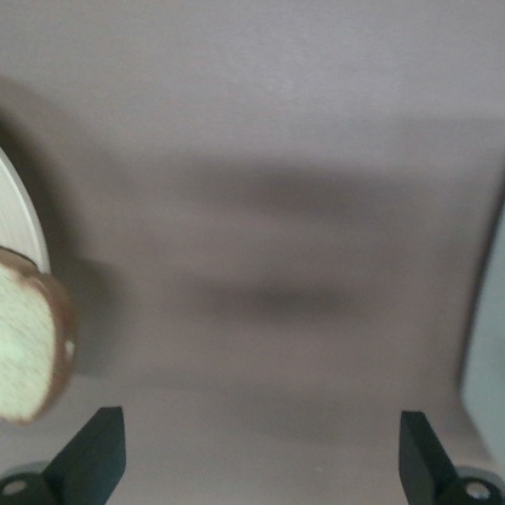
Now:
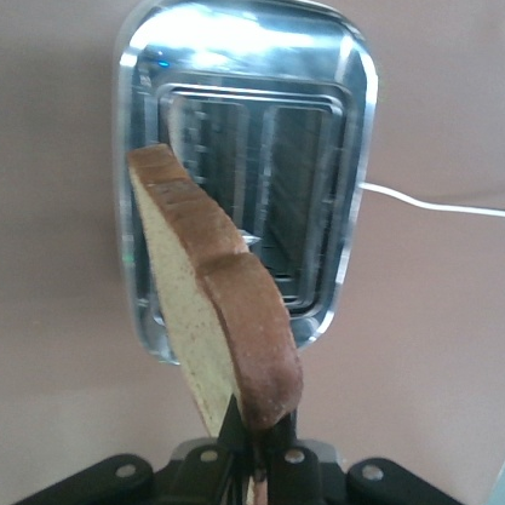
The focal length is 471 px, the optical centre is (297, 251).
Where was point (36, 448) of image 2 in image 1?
out of view
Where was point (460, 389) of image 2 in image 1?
out of view
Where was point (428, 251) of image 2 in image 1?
out of view
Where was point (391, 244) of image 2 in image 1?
out of view
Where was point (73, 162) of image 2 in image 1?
[414, 297]
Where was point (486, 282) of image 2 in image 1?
out of view
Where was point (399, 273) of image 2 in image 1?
out of view
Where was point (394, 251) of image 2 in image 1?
out of view
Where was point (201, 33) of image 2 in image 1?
out of view
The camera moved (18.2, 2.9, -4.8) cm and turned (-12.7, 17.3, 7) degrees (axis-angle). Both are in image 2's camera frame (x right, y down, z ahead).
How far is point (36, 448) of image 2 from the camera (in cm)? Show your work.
Match in image 1: out of view, so can't triangulate
Depth: about 55.3 cm
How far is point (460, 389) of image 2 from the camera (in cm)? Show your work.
Match in image 1: out of view, so can't triangulate
Depth: about 74.2 cm
